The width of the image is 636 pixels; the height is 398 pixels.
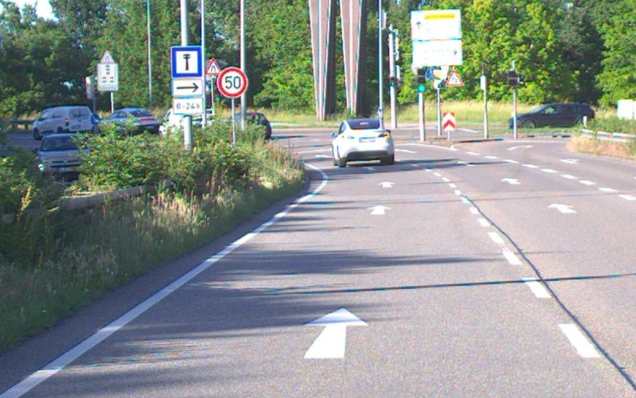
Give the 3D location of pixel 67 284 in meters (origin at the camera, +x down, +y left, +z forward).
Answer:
(0.68, 2.01, 22.25)

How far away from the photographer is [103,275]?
24.7m

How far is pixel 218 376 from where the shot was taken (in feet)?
56.1

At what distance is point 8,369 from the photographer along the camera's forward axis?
17.8 meters

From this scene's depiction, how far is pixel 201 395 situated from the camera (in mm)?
15979

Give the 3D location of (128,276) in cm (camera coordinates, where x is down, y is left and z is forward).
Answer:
(73, 178, 2598)

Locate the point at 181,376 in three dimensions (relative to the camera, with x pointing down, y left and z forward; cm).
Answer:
(109, 85, 1709)

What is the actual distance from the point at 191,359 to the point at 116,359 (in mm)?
506

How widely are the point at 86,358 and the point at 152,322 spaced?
345 centimetres

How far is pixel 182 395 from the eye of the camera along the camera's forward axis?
623 inches

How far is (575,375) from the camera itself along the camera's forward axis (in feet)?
56.1

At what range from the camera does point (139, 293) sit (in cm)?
2542

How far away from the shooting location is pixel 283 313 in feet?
74.4

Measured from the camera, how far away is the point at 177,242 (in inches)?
1218
